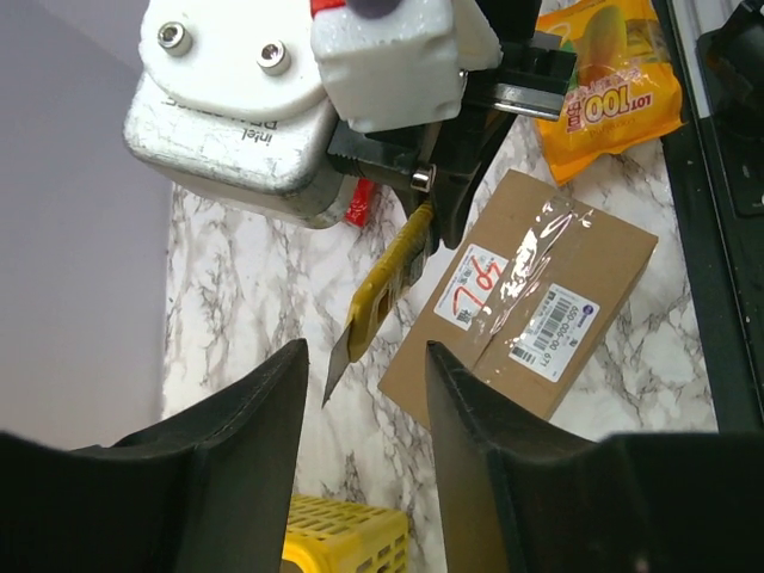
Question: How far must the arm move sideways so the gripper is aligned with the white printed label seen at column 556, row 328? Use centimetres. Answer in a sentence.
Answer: Measured sideways from the fingers, the position of the white printed label seen at column 556, row 328 is 15.5 cm right.

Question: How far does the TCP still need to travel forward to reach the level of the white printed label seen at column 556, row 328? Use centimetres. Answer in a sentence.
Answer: In the gripper's forward direction, the gap from the tips to the white printed label seen at column 556, row 328 measures 15.3 cm.

